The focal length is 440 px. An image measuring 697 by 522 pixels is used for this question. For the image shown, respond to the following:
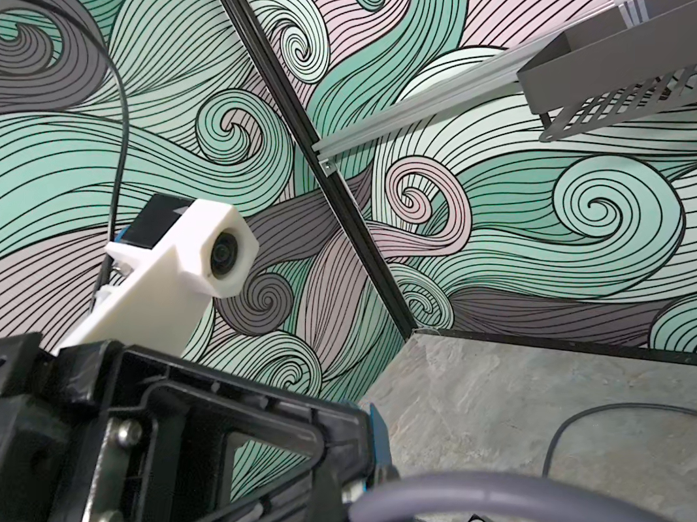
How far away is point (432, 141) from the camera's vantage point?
0.63 m

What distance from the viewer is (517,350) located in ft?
2.27

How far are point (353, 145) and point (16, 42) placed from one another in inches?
18.26

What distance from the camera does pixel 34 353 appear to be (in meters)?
0.12

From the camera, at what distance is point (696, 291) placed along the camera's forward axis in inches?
20.30

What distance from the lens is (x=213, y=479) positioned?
0.15 meters

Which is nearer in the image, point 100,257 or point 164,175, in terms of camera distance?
point 100,257

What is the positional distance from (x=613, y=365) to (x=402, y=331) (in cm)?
40.6

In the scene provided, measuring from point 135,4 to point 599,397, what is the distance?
0.81 m

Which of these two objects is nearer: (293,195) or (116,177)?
(116,177)

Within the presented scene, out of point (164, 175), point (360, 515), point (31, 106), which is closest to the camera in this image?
point (360, 515)

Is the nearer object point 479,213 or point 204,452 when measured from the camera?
point 204,452

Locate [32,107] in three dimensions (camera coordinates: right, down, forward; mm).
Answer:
(-405, -184, 562)

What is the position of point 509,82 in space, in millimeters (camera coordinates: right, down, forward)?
(194, -201, 518)

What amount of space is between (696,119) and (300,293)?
593 mm

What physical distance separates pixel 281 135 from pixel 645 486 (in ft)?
2.21

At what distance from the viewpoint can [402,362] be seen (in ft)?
2.69

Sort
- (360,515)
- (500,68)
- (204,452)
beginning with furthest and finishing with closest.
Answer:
(500,68), (204,452), (360,515)

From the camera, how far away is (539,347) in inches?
27.19

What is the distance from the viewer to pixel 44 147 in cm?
56.8

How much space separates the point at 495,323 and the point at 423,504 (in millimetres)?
727

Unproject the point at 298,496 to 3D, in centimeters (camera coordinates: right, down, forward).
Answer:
(-1.2, 5.5, 11.3)

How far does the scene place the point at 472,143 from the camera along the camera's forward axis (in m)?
0.59
